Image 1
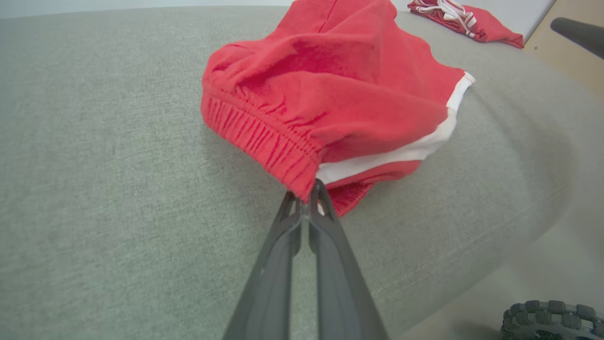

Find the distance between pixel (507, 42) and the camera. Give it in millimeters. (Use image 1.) Maybe 444mm.
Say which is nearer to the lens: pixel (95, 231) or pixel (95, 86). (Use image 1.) Pixel (95, 231) sits closer.
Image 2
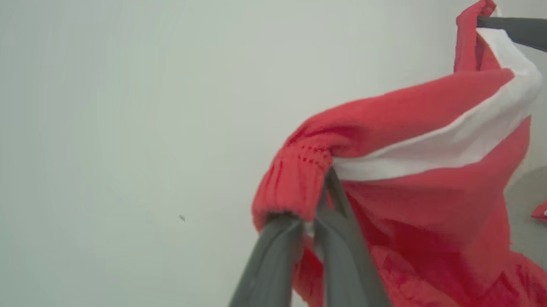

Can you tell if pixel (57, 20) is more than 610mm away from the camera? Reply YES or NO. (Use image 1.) NO.
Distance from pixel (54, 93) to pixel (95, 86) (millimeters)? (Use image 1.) About 29mm apart.
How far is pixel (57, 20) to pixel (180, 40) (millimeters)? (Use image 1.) roughly 163mm
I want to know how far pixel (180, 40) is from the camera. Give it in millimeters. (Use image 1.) Close to 234mm.
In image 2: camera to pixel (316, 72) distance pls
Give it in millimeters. The depth is 468mm.
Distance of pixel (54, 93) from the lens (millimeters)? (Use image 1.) 168mm.
